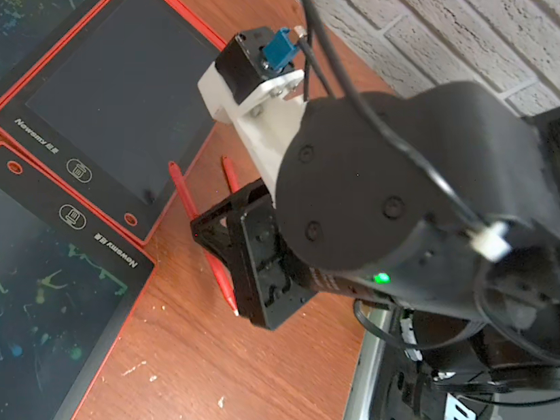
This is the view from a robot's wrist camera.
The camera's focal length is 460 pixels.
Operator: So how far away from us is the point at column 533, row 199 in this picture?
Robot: Around 152 mm.
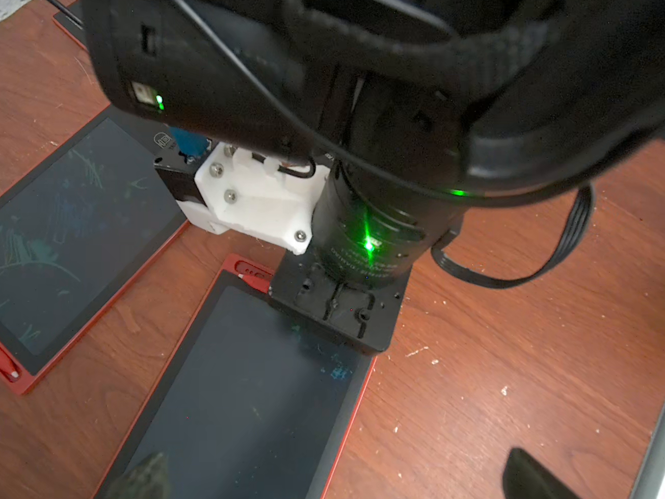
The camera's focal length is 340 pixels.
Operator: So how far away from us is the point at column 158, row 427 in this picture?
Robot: Around 241 mm.
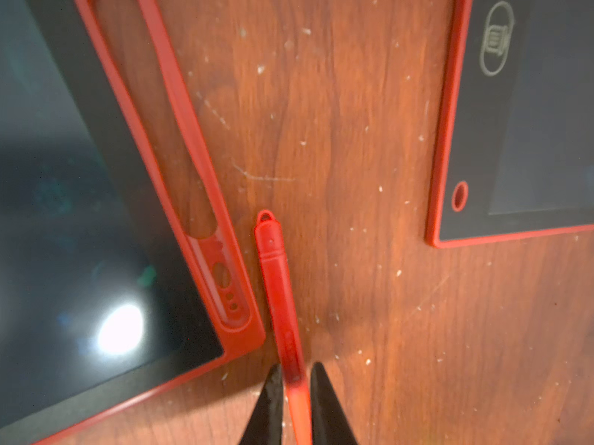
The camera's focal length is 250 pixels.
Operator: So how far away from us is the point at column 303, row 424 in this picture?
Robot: Around 92 mm.
